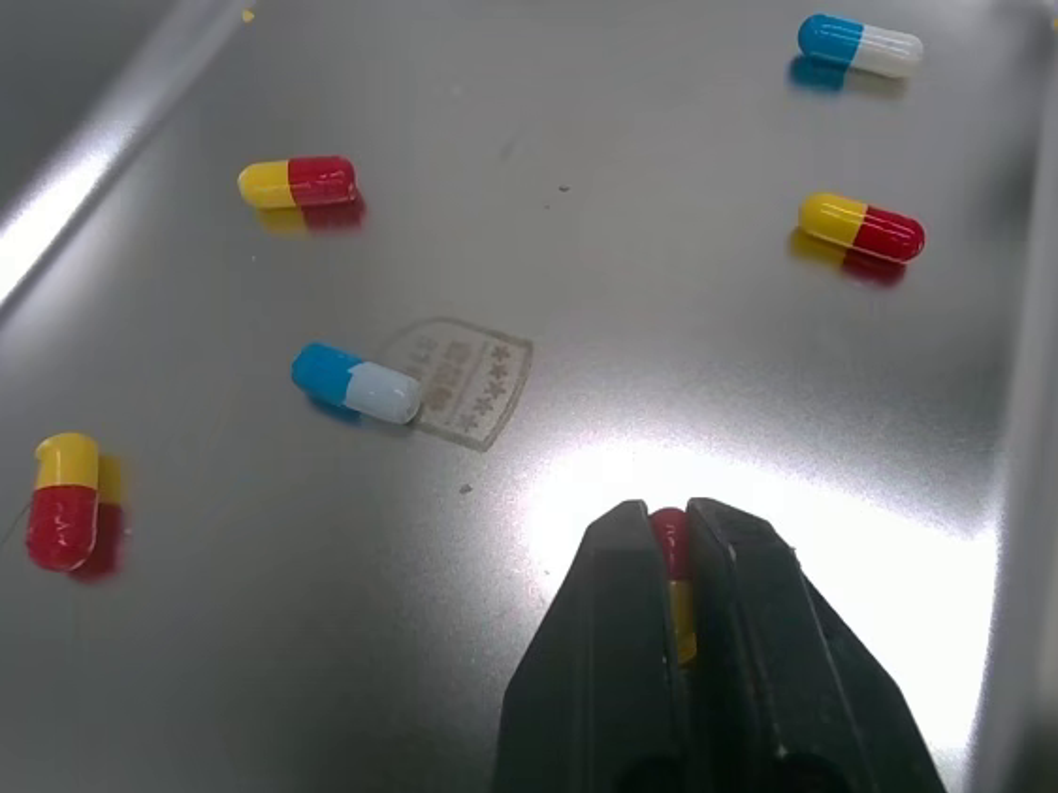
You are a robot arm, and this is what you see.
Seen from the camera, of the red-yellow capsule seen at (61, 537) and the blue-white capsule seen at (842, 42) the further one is the blue-white capsule.
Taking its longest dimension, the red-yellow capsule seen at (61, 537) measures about 2.0 centimeters.
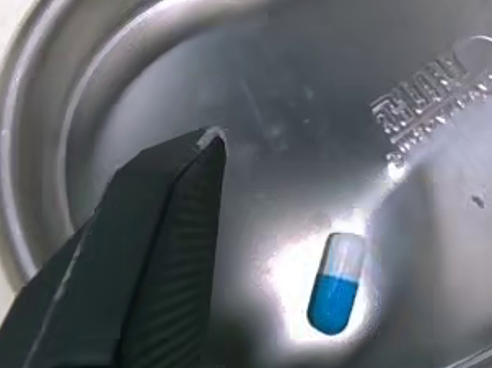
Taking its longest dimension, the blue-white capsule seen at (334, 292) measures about 2.0 centimeters.
